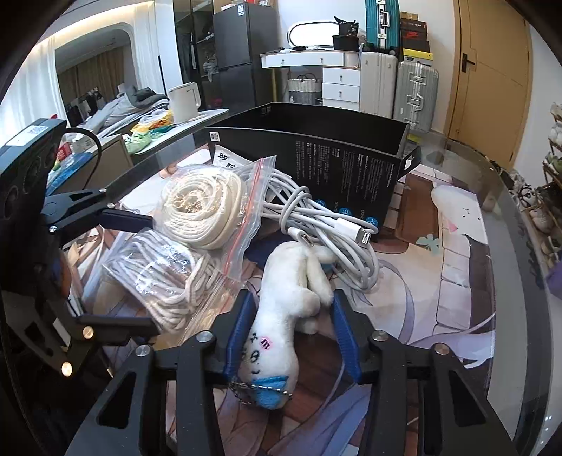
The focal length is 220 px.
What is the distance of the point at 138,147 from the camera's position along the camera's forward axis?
27.02 inches

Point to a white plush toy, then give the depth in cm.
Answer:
(278, 316), 9.8 cm

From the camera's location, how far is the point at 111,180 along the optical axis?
525mm

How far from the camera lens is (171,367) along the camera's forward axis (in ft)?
0.200

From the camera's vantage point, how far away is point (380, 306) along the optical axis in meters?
0.126

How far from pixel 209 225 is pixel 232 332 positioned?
7.4cm

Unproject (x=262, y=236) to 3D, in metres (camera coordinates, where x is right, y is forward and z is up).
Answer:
(-0.023, 0.172, 0.005)

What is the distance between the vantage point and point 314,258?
0.386ft

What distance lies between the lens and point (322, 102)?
5.652 feet

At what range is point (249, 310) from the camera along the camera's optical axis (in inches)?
4.00

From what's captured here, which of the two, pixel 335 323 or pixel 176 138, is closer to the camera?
pixel 335 323

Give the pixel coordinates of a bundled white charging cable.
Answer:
(316,218)

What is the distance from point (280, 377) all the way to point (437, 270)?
0.461 feet

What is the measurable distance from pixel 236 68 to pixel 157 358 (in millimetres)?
2580

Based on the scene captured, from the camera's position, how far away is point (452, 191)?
0.220m

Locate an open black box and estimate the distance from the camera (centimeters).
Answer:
[316, 161], 14.5 centimeters

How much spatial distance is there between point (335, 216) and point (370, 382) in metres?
0.089

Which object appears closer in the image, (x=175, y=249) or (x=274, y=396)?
(x=274, y=396)

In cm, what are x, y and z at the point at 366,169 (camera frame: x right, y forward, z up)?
(4.9, 12.8, 4.7)

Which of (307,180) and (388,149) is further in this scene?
(388,149)
